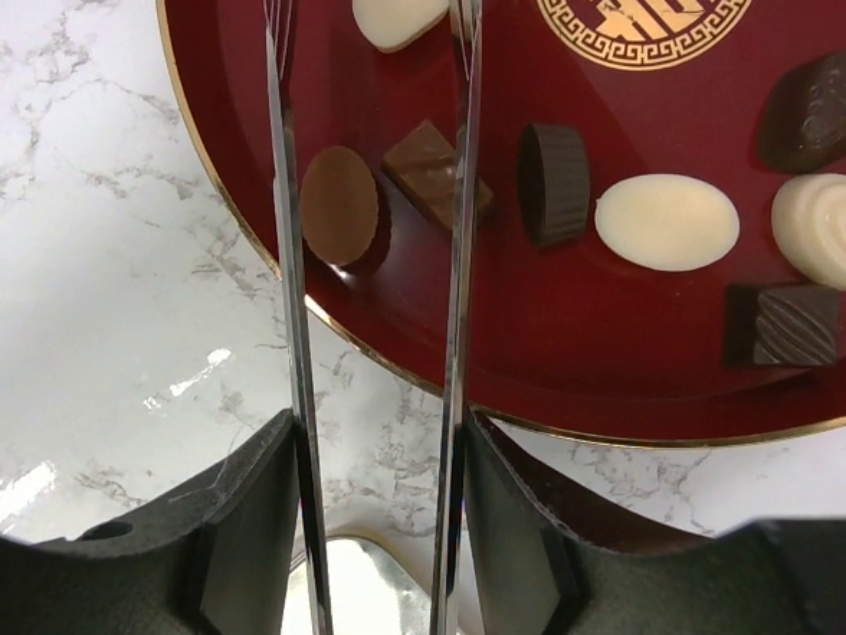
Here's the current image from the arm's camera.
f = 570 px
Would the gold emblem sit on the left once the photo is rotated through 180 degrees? Yes
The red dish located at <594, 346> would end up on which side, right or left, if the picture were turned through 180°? Left
